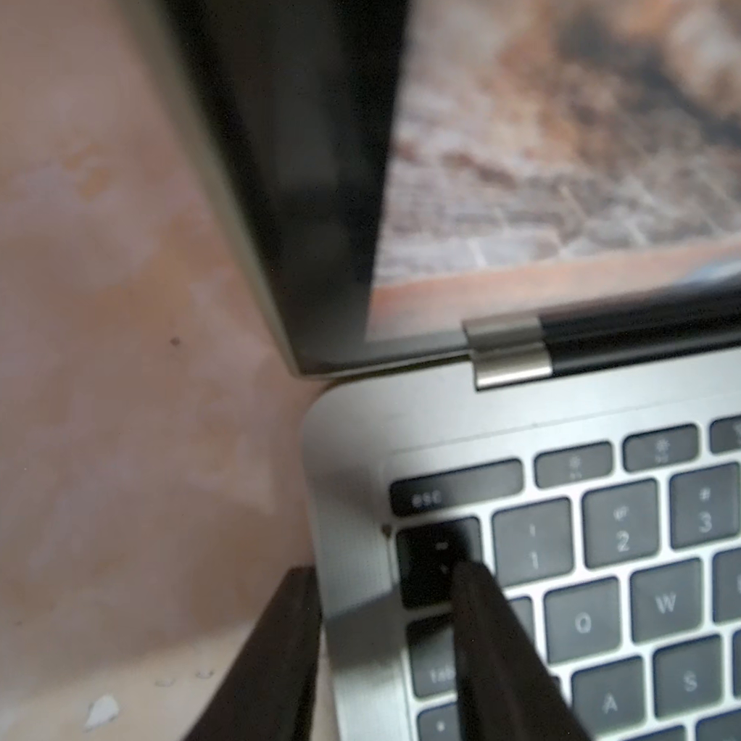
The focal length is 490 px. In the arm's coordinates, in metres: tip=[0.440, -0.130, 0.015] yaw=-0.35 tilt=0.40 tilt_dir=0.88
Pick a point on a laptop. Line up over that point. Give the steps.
Laptop: at (723, 437)
Going straight down, the gripper lands at: (381, 595)
Gap right in the picture: about 0.066 m
Gap up in the picture: about 0.028 m
Picture right, in the arm's axes = (cos(yaw), sin(yaw)) = (cos(-0.35), sin(-0.35)) = (0.939, -0.343)
Picture up, in the arm's axes = (-sin(yaw), cos(yaw)) = (0.343, 0.939)
Move = gap right * picture right + gap up * picture up = 0.066 * (0.939, -0.343) + 0.028 * (0.343, 0.939) = (0.072, 0.004) m
New position = tip + move = (0.440, -0.130) + (0.072, 0.004) = (0.512, -0.126) m
Distance to move = sqrt(0.072^2 + 0.004^2) = 0.072 m
Lined up before moving (within 0.02 m)? 0.072 >= 0.02, so no
